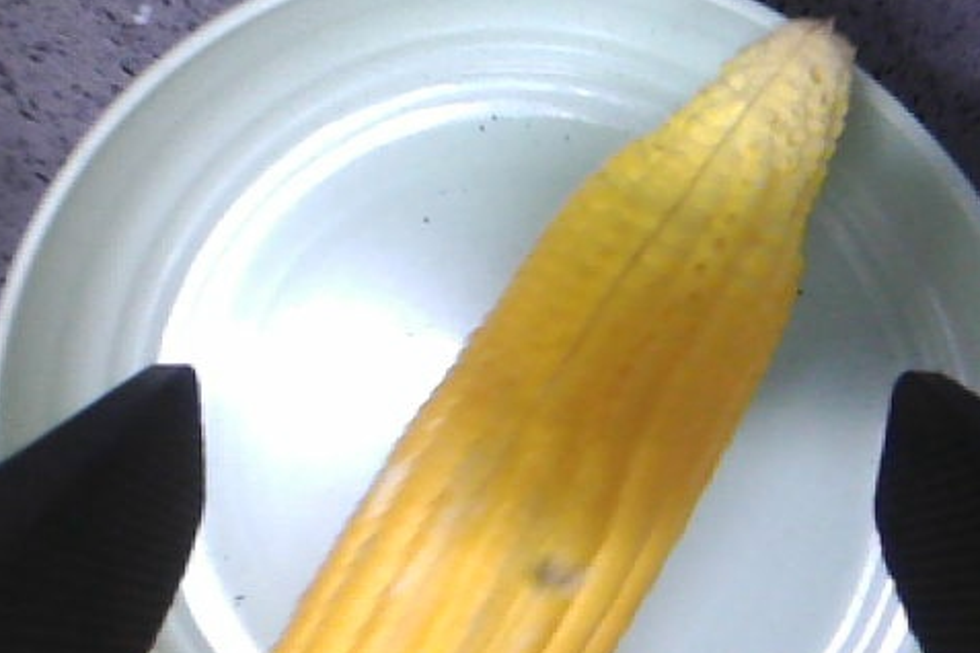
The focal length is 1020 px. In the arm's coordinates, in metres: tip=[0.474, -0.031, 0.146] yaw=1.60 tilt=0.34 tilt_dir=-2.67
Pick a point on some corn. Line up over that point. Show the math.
Corn: at (496, 561)
Spot straight below the gripper: (571, 405)
Error right in the image ≈ -0.010 m
Error up in the image ≈ -0.022 m
Image right, in the arm's axes = (cos(yaw), sin(yaw)) = (cos(1.60), sin(1.60)) = (-0.029, 1.000)
Image up, in the arm's axes = (-sin(yaw), cos(yaw)) = (-1.000, -0.029)
Move = error right × image right + error up × image up = -0.010 × (-0.029, 1.000) + (-0.022) × (-1.000, -0.029) = (0.022, -0.009) m
Goal = tip + move = (0.474, -0.031) + (0.022, -0.009) = (0.496, -0.040) m
Length of the move = √(0.022² + (-0.009)²) = 0.024 m
Lined up already (within 0.02 m)? 0.024 ≥ 0.02, so no
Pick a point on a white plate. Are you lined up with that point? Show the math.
White plate: at (309, 200)
Spot straight below the gripper: (571, 405)
Error right in the image ≈ -0.060 m
Error up in the image ≈ 0.021 m
Image right, in the arm's axes = (cos(yaw), sin(yaw)) = (cos(1.60), sin(1.60)) = (-0.029, 1.000)
Image up, in the arm's axes = (-sin(yaw), cos(yaw)) = (-1.000, -0.029)
Move = error right × image right + error up × image up = -0.060 × (-0.029, 1.000) + 0.021 × (-1.000, -0.029) = (-0.019, -0.061) m
Goal = tip + move = (0.474, -0.031) + (-0.019, -0.061) = (0.455, -0.092) m
Length of the move = √((-0.019)² + (-0.061)²) = 0.064 m
Lined up (within 0.02 m)? 0.064 ≥ 0.02, so no
